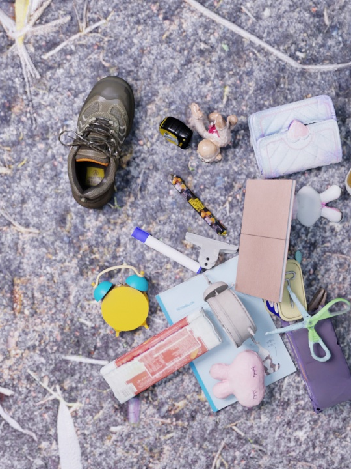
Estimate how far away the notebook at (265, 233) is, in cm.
106.4
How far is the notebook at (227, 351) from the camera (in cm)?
113.7
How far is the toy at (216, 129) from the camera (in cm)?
107.9
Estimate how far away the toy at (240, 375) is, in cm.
111.8
